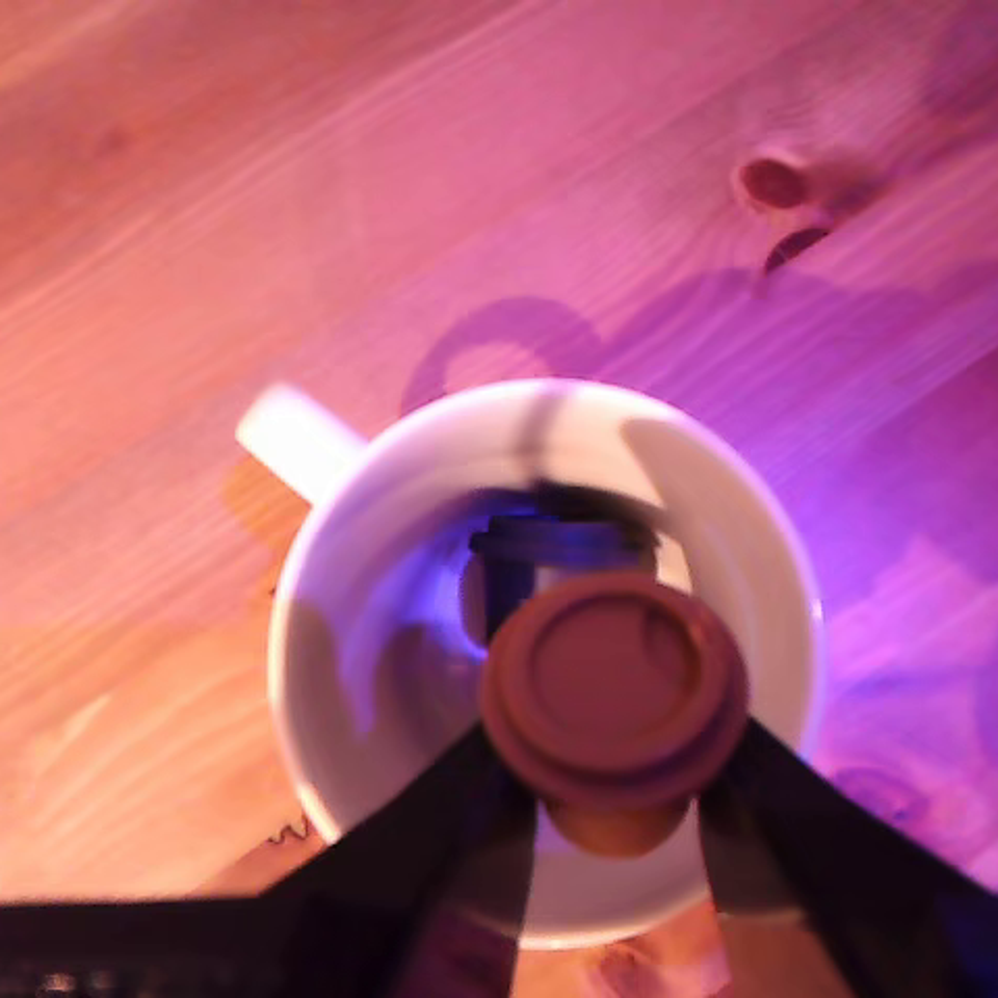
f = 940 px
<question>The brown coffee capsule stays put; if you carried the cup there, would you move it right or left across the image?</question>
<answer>right</answer>
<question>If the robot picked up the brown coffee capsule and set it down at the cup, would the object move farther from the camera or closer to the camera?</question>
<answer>farther</answer>
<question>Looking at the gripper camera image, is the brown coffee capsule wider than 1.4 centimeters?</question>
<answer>yes</answer>
